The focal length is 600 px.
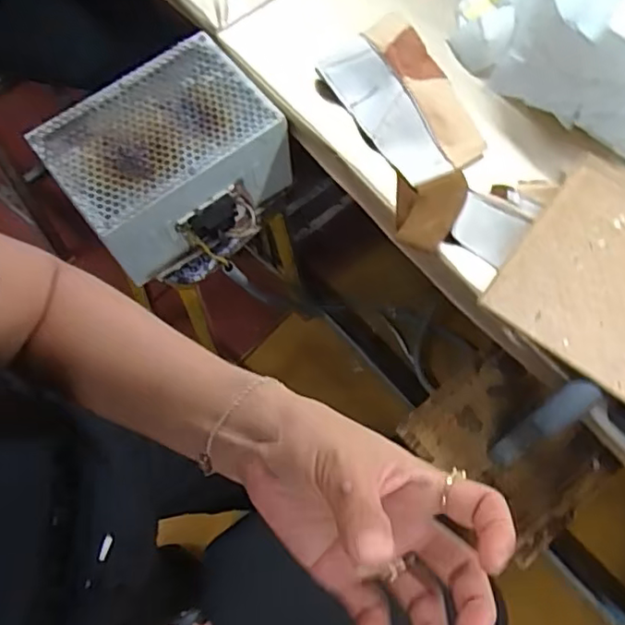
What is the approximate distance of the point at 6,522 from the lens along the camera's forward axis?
1.298 feet

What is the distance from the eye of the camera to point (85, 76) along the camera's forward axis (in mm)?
1112

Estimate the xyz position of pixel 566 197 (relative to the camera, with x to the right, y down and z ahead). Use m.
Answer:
(0.319, -0.145, 0.755)

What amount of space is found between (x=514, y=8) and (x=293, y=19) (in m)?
0.315

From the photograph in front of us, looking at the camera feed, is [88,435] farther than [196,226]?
No

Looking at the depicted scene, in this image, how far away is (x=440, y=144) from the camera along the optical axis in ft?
2.713

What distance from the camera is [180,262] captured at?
0.935 m

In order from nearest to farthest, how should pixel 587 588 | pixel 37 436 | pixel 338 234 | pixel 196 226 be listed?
1. pixel 37 436
2. pixel 196 226
3. pixel 587 588
4. pixel 338 234

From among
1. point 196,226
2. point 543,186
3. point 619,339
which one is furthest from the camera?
point 196,226

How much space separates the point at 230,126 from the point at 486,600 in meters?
0.739

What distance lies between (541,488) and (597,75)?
56.4cm

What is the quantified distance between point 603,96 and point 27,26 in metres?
0.930

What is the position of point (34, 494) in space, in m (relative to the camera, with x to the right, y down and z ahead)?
(-0.187, 0.122, 0.408)

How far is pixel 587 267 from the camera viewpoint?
0.703 m

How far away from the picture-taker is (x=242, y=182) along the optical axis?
89.5 centimetres

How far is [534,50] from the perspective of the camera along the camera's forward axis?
812mm

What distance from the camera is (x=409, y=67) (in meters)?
0.842

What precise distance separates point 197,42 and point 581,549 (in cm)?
123.1

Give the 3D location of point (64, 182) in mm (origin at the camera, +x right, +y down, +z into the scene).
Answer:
(-329, -172, 824)

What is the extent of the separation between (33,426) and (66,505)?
0.215 ft

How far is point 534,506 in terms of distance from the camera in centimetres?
85.9

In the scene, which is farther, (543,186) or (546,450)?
(546,450)

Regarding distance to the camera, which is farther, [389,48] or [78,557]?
[389,48]
